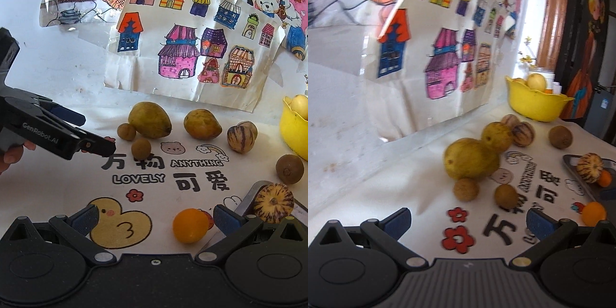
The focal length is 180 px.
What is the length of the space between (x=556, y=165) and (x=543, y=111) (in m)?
0.218

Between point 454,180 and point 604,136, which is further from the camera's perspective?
point 604,136

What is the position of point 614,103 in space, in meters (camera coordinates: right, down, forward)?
(1.936, -0.687, 1.630)

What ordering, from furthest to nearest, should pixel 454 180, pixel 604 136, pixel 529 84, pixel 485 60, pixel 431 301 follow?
1. pixel 604 136
2. pixel 529 84
3. pixel 485 60
4. pixel 454 180
5. pixel 431 301

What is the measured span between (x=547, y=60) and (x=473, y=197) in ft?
1.893

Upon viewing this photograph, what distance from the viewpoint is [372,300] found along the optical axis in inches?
1.31

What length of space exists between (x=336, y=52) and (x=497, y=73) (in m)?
0.430

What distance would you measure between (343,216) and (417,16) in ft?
0.752

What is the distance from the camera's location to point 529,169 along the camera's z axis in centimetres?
27.4

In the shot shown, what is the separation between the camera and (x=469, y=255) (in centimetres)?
13.9

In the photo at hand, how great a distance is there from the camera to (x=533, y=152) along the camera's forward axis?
0.324 m

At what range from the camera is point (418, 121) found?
0.230 metres

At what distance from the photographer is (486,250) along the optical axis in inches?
5.72

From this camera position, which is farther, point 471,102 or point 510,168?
point 471,102

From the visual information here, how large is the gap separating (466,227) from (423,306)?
13.6 cm

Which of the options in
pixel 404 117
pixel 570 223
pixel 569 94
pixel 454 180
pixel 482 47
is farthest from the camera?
pixel 569 94

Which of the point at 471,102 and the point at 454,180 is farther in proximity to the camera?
the point at 471,102

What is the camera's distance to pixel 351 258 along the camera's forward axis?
0.051m

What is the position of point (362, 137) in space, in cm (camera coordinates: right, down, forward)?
(-11.0, -2.0, 17.8)

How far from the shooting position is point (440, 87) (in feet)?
0.849

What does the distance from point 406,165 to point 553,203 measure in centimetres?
20.1

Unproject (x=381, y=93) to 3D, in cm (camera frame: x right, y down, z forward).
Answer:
(-8.6, -6.5, 17.4)

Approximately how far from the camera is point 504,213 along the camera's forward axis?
18.8 centimetres
